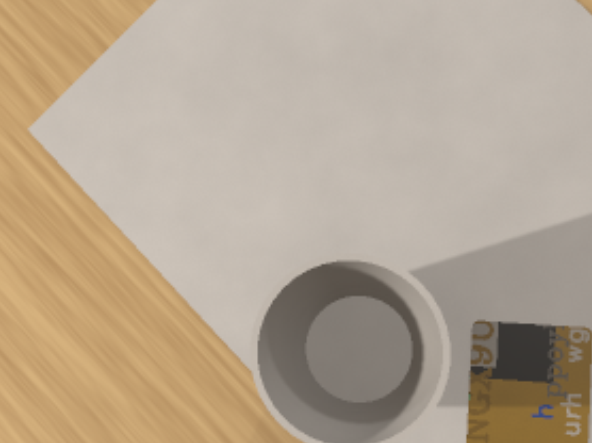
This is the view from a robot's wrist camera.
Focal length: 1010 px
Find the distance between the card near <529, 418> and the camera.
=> 469 mm
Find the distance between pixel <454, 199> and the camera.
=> 484 mm
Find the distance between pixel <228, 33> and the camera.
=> 505 mm
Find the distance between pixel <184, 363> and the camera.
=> 492 mm
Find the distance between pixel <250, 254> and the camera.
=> 493 mm
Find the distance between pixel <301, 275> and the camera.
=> 413 mm
